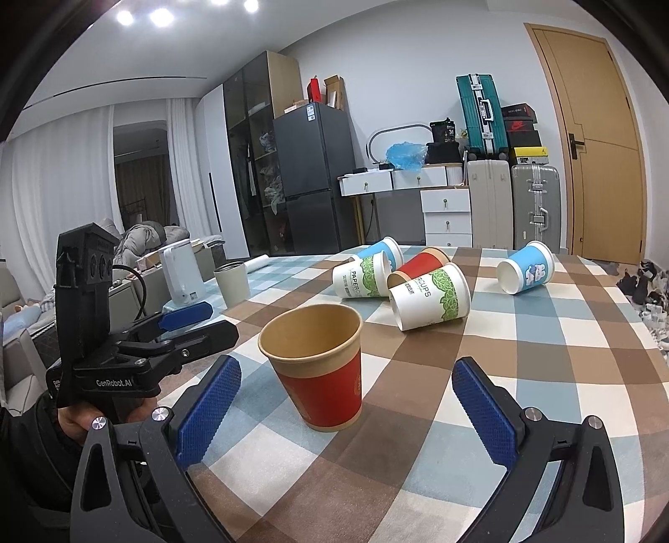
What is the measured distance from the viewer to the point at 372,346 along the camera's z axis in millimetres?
288

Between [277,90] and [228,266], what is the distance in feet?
7.620

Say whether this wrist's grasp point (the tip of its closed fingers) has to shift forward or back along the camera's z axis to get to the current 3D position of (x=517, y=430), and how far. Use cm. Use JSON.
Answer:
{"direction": "back", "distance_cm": 7.3}

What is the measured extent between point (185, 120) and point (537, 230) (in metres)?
3.905

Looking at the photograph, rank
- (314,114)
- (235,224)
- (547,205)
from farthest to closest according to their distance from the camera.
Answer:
1. (235,224)
2. (314,114)
3. (547,205)

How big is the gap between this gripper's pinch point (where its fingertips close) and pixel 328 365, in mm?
25

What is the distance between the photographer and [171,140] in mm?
2280

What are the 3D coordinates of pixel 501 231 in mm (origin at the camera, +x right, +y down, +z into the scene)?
(1028, -375, 1438)

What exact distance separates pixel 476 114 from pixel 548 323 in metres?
1.684

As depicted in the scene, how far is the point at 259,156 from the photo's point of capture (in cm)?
227.6

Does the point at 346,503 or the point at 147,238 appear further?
the point at 147,238

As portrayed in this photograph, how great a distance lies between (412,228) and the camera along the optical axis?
214.3cm

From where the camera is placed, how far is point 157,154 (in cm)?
306.4

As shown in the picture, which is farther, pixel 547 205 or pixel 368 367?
pixel 547 205

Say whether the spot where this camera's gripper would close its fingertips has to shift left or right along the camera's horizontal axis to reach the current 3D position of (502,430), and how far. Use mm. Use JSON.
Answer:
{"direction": "right", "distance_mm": 49}

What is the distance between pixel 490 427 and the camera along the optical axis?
0.069 metres

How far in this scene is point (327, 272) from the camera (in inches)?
22.73

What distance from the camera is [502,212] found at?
1390 mm

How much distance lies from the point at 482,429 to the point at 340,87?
108.97 inches

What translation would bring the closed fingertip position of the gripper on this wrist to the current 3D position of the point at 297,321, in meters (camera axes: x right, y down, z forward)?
(-0.040, -0.010, 0.073)

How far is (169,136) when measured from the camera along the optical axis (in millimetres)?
2267

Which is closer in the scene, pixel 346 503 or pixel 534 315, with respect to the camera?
pixel 346 503

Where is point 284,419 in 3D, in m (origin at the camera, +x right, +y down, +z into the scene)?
(-0.053, 0.114, 0.198)

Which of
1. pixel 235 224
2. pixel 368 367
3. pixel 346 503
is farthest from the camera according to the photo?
pixel 235 224

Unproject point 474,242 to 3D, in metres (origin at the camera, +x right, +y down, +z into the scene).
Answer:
(0.878, -0.313, 1.573)

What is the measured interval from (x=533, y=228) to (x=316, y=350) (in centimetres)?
169.0

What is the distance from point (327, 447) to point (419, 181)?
1.758 metres
